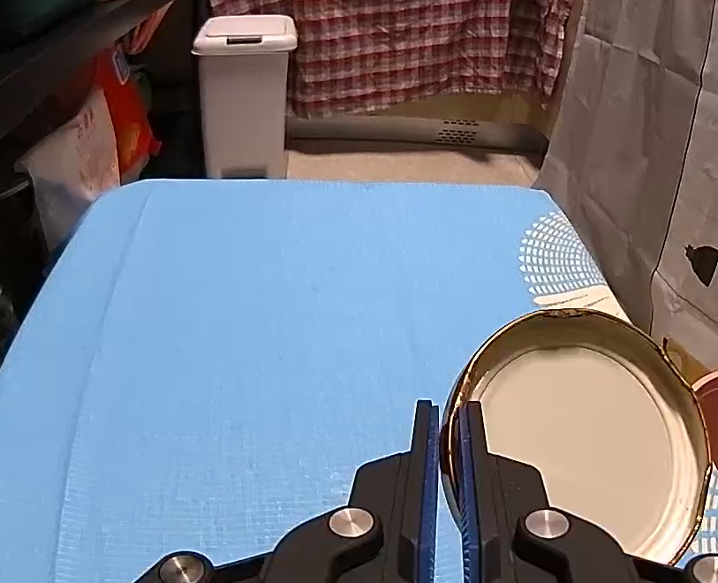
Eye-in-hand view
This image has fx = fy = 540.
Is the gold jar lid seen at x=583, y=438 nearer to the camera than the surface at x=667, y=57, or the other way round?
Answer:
The gold jar lid seen at x=583, y=438
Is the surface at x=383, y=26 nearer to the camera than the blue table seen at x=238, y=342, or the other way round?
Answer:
The blue table seen at x=238, y=342
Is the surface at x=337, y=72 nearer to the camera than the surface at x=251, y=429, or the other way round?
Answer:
The surface at x=251, y=429
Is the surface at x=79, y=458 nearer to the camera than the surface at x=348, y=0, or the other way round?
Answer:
The surface at x=79, y=458
